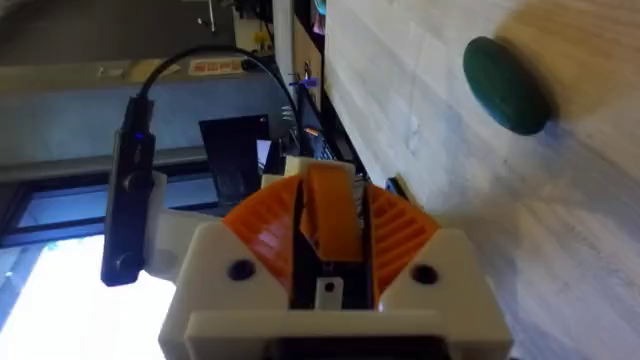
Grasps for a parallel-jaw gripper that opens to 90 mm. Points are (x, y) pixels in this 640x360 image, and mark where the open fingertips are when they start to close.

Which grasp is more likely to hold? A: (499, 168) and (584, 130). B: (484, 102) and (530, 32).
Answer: B

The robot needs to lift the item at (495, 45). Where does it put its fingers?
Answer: [[488, 121], [571, 80]]

